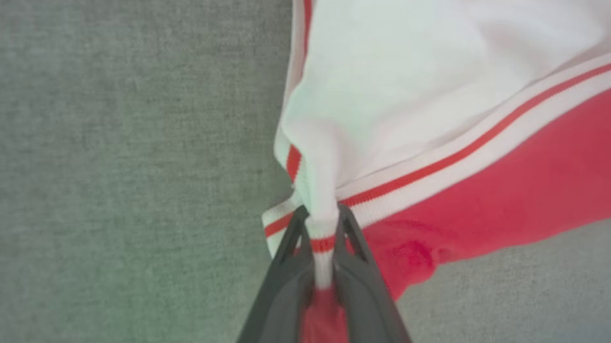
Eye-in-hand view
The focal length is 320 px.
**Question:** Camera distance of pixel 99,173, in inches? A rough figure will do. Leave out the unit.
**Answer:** 4

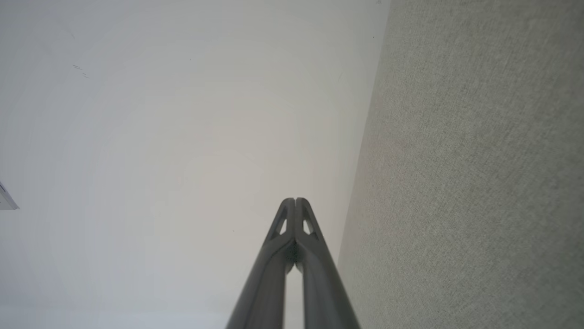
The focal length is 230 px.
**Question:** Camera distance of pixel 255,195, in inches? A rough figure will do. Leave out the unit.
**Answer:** 28

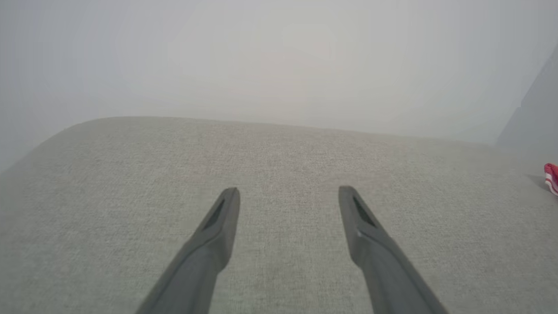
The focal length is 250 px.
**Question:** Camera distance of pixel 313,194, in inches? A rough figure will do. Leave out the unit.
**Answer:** 9

